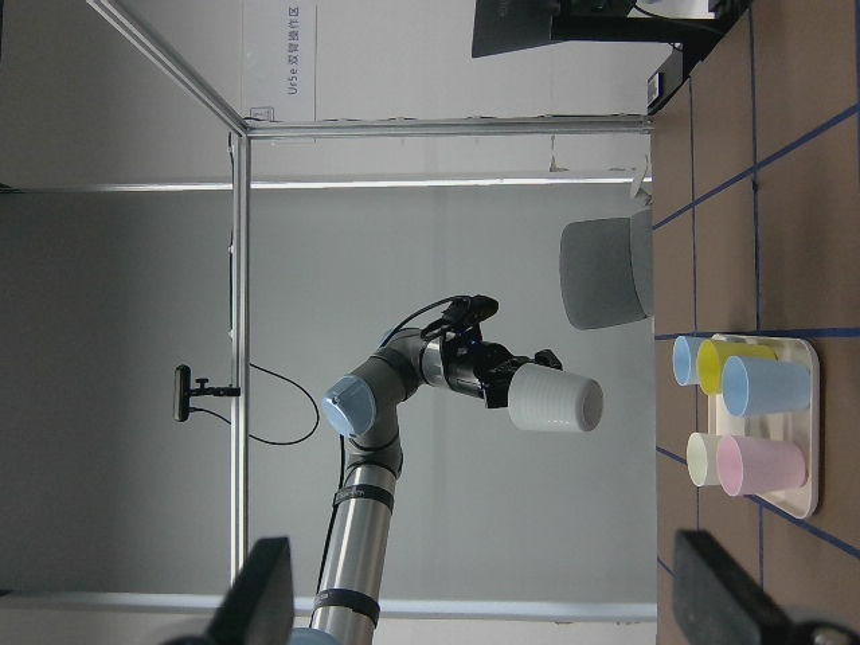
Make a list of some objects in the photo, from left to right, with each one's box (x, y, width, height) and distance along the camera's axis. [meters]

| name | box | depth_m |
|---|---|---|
| gray chair | [559, 210, 94, 119] | 2.153 |
| blue cup | [672, 336, 36, 50] | 0.948 |
| yellow cup | [696, 340, 81, 55] | 0.848 |
| beige plastic tray | [708, 335, 112, 184] | 0.764 |
| pink cup | [716, 435, 90, 62] | 0.757 |
| blue cup | [722, 356, 90, 61] | 0.737 |

